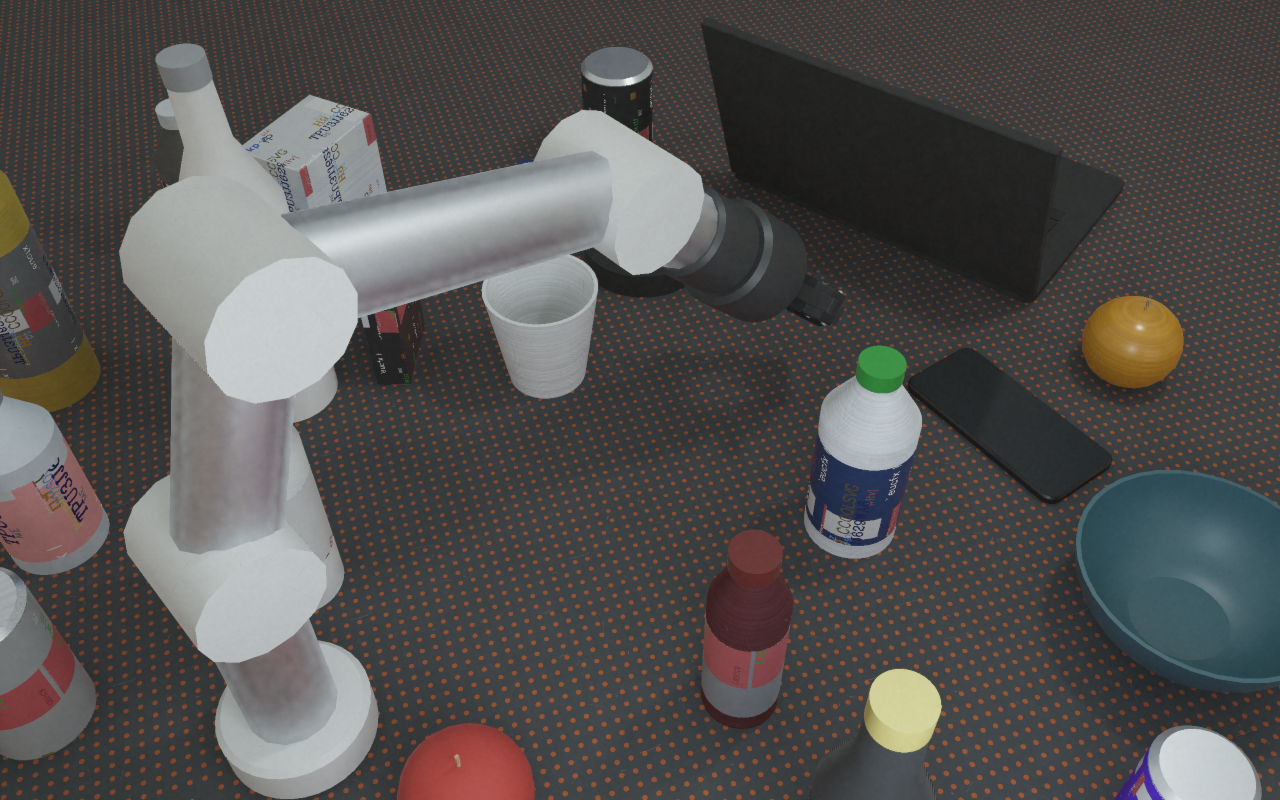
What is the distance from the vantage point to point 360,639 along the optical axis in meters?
0.770

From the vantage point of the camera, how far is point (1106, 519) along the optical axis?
78.9 centimetres

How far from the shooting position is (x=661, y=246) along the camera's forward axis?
0.680 meters

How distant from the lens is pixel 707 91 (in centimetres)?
123.8

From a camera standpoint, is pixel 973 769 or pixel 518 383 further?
pixel 518 383

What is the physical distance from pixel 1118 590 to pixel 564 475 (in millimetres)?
403

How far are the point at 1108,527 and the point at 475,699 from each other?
0.448 meters

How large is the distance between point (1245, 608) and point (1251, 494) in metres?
0.077

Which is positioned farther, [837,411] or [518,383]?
[518,383]

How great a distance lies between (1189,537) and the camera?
800 mm

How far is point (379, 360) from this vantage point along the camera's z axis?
913mm

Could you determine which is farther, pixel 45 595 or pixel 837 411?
pixel 45 595

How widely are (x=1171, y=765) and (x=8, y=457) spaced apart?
0.704 metres

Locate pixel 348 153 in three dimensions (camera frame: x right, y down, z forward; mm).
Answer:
(-234, -198, 916)

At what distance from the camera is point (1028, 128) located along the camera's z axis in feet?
3.887

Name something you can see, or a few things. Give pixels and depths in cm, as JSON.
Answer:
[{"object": "bowl", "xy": [1186, 577], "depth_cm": 79.4}, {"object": "phone", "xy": [1010, 425], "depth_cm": 88.8}]

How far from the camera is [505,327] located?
0.860 meters

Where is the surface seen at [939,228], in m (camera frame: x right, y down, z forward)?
(0.259, -0.148, 0.985)
